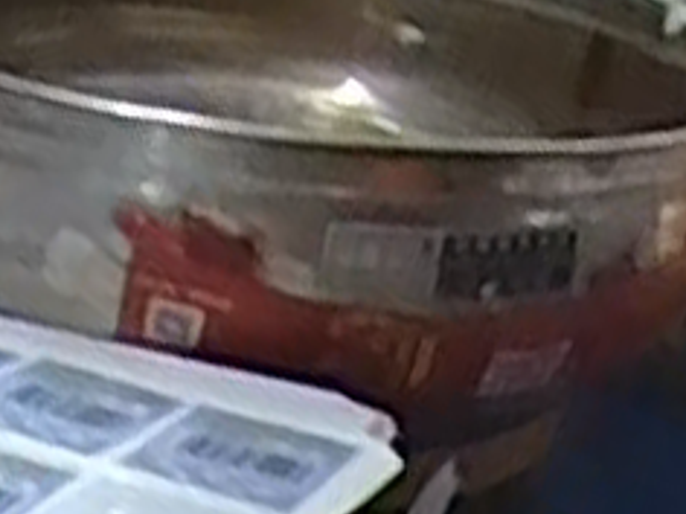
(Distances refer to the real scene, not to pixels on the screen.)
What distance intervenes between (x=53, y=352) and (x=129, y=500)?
0.090 m

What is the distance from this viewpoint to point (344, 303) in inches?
22.65

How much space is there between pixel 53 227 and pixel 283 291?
65 mm

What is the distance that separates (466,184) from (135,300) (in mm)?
97

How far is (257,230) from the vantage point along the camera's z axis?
0.566 m

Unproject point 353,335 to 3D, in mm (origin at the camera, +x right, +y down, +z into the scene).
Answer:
(3, 22, 580)

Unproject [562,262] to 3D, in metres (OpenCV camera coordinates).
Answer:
(0.060, 0.002, 0.574)

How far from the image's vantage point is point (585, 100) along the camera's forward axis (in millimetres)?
810

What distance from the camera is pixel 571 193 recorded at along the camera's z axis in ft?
1.917

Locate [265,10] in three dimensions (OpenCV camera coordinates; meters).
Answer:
(-0.033, -0.106, 0.908)

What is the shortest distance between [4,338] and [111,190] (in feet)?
0.176

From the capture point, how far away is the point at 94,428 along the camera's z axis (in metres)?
0.532

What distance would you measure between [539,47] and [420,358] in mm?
266

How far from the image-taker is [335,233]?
565 millimetres

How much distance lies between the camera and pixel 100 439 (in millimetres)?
525

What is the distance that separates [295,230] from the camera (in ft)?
1.849

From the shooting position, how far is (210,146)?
55.2cm
